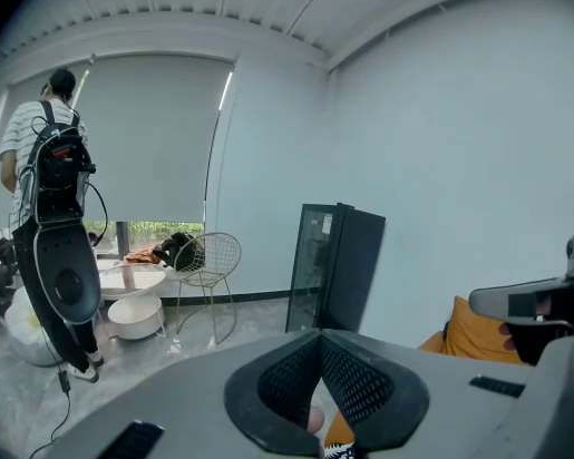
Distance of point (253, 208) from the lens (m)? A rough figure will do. 1.6 m
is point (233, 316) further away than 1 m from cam Yes
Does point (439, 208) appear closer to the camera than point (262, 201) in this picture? Yes
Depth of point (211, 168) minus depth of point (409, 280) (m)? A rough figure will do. 0.7 m
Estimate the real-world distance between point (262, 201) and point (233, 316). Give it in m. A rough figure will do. 1.1 m
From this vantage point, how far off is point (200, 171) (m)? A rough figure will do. 1.5 m
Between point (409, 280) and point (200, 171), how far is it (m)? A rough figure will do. 1.8 m
